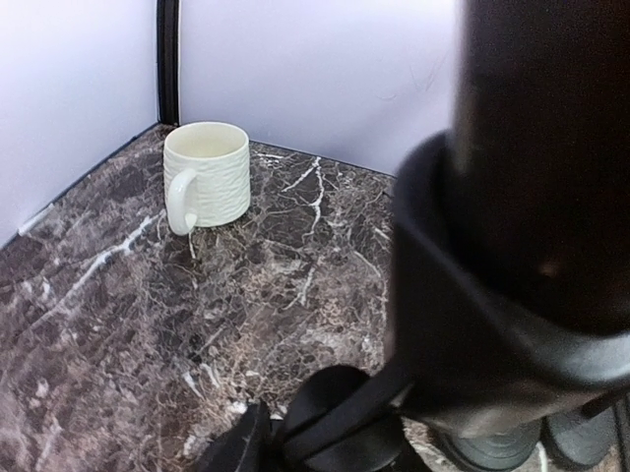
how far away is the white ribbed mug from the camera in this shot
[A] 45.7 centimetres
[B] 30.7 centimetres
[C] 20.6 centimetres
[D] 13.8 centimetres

[B] 30.7 centimetres

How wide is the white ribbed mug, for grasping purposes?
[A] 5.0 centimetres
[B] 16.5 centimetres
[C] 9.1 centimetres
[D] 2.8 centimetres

[C] 9.1 centimetres

